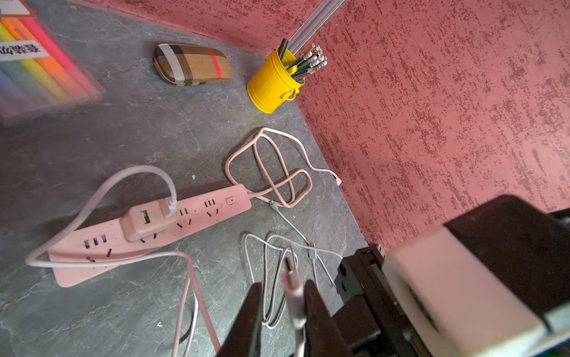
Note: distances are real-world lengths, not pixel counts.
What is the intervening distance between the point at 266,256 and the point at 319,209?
0.227 meters

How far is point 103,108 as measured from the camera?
0.870ft

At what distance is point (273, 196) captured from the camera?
433mm

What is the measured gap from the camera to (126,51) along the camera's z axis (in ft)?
1.037

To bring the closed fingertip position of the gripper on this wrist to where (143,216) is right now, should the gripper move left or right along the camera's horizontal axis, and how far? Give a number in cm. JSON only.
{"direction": "left", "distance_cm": 13.5}

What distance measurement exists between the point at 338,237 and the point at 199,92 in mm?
478

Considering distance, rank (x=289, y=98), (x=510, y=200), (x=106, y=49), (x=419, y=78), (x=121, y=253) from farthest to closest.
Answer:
1. (x=419, y=78)
2. (x=289, y=98)
3. (x=106, y=49)
4. (x=121, y=253)
5. (x=510, y=200)

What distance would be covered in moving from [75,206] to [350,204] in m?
0.722

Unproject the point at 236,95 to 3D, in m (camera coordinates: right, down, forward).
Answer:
(-0.108, -0.178, 0.470)

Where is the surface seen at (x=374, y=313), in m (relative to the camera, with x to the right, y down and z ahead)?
(0.052, 0.073, 0.115)

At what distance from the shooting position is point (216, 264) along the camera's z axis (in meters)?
0.297

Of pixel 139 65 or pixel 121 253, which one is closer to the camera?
pixel 121 253

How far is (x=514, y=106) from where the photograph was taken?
46.9 centimetres

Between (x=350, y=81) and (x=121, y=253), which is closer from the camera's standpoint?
(x=121, y=253)

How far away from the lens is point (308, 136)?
65.3 centimetres

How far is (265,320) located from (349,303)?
25.0 centimetres

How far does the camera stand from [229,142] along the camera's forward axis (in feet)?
1.315

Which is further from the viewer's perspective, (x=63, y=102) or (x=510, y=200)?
(x=63, y=102)

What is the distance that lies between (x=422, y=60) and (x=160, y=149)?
65.7cm

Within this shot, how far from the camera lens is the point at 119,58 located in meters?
0.304

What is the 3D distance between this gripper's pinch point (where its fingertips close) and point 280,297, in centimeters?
30.0

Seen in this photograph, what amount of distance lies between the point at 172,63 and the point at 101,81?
0.103 metres

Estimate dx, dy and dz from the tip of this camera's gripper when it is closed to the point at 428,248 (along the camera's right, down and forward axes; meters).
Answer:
(0.046, -0.030, -0.032)

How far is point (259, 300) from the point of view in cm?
8.2

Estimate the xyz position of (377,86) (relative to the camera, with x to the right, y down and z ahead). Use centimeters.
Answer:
(28.8, -25.7, 60.8)

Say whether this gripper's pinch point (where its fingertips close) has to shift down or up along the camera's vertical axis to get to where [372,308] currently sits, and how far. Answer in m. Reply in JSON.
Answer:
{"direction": "down", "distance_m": 0.020}

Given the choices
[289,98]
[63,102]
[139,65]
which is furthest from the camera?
[289,98]
